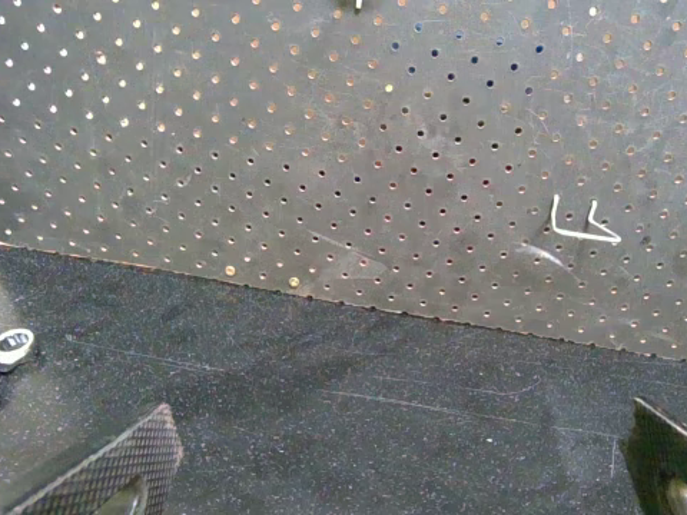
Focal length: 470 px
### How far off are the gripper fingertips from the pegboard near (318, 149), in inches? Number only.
10.3

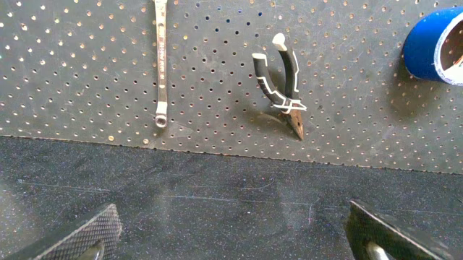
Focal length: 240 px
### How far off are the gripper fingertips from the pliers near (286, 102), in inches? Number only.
9.3

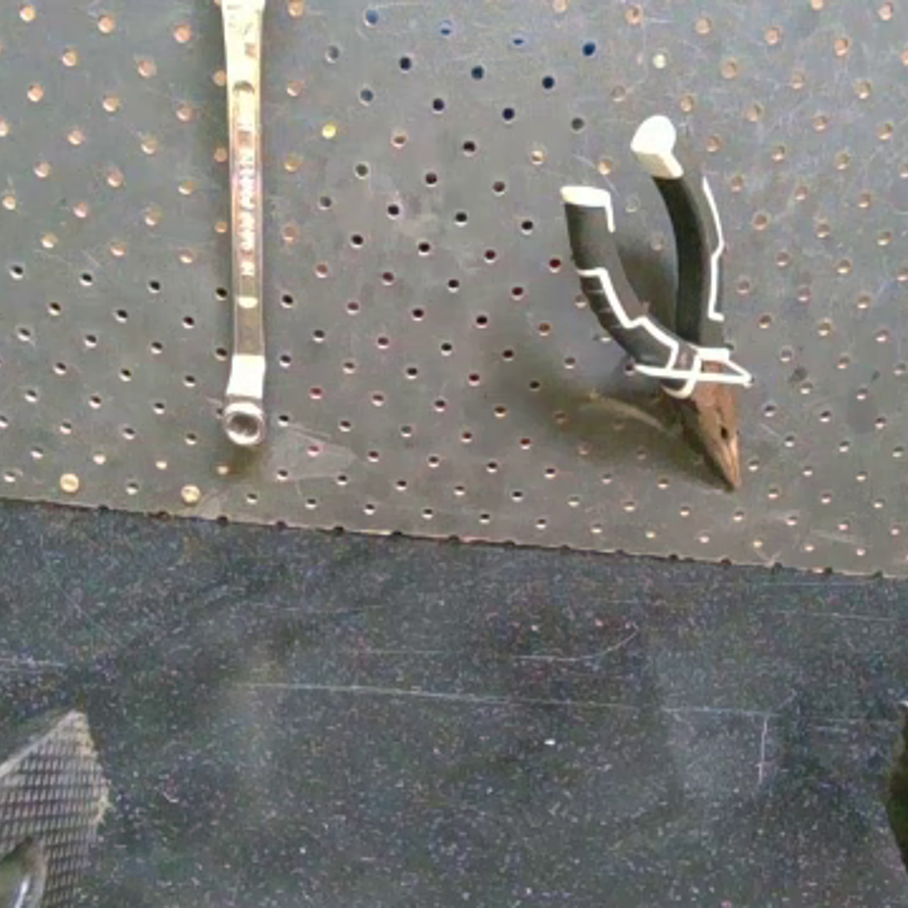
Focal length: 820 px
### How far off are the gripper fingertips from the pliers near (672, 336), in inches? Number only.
9.1

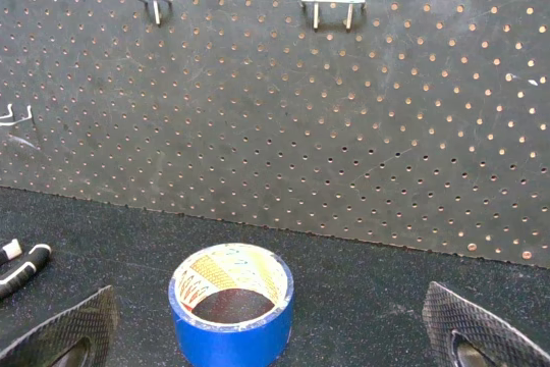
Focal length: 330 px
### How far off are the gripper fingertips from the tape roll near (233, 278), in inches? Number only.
8.2

